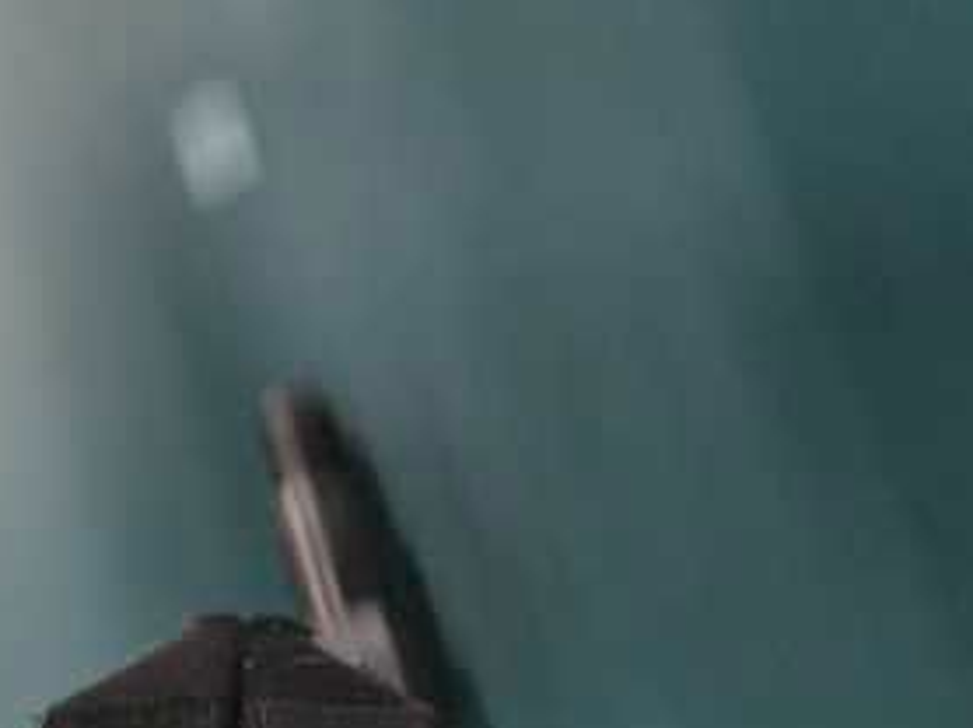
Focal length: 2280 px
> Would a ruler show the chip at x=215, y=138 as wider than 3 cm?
No.
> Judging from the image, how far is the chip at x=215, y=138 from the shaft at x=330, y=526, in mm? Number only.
70
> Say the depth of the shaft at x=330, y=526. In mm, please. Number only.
325
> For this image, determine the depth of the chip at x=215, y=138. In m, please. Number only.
0.354
